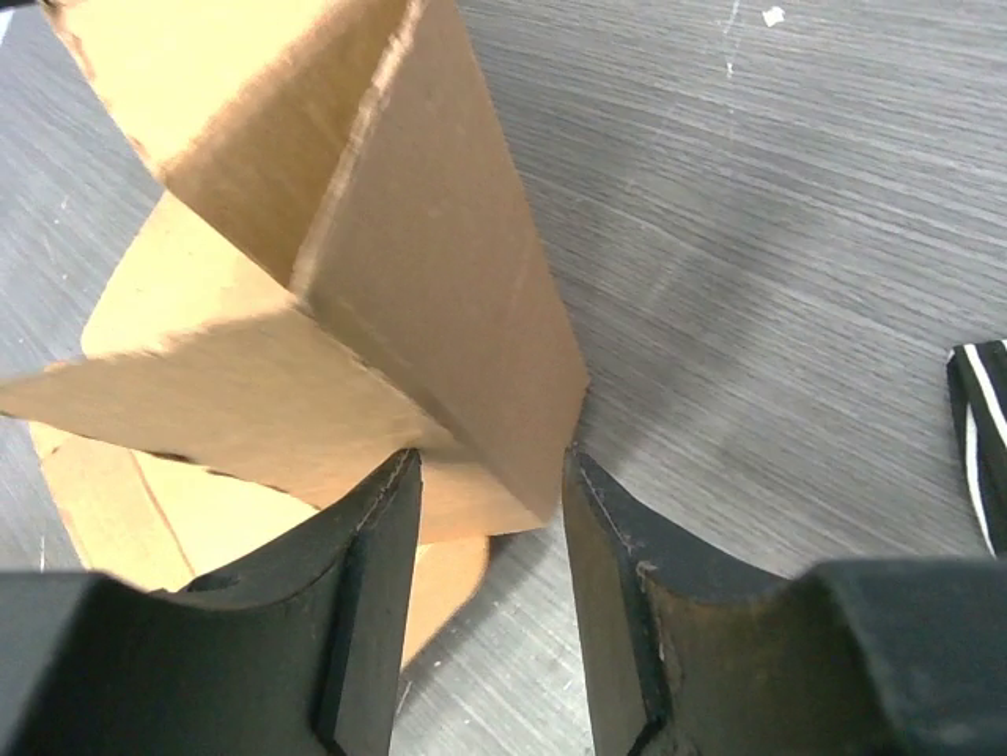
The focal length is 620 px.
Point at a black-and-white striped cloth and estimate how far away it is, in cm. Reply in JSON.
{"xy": [977, 366], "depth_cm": 18.7}
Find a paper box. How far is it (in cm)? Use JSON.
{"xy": [362, 322], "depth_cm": 10.4}
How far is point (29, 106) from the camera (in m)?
0.552
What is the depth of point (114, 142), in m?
0.472
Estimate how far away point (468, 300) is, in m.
0.141
